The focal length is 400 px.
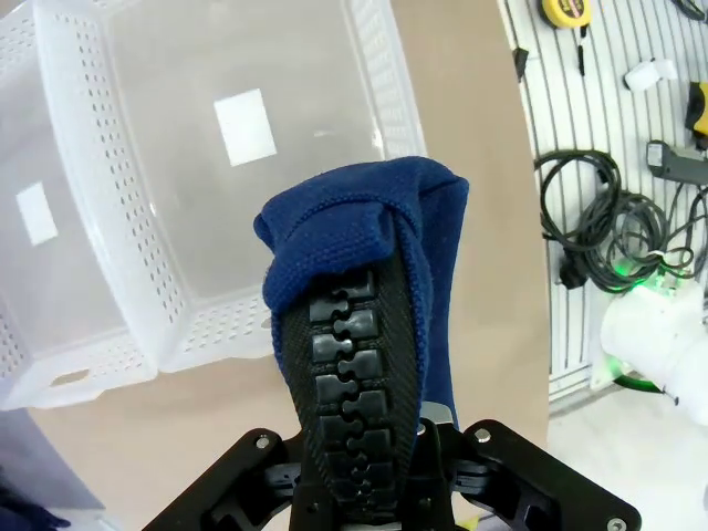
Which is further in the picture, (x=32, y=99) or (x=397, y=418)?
(x=32, y=99)

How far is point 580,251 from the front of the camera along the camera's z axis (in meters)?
0.470

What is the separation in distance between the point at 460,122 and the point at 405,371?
27.0 centimetres

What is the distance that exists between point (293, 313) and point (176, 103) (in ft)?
0.853

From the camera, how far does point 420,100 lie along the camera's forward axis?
0.932ft

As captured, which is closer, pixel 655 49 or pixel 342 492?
pixel 342 492

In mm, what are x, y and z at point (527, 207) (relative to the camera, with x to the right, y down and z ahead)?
(149, -57, 326)

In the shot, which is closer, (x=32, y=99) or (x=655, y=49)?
(x=32, y=99)

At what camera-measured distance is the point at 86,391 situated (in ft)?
0.847

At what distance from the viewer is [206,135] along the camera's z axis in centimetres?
27.3

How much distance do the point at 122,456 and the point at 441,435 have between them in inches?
17.02

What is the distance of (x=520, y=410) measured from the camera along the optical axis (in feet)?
1.349

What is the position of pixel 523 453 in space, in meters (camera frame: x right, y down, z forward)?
(0.045, 0.048, 0.093)

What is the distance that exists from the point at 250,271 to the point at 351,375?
25.8cm

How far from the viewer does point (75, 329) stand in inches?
12.33

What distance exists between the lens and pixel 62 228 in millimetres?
281

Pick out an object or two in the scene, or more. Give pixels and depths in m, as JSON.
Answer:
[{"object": "pouch", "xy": [365, 221], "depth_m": 0.074}]

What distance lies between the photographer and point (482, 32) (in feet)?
0.880
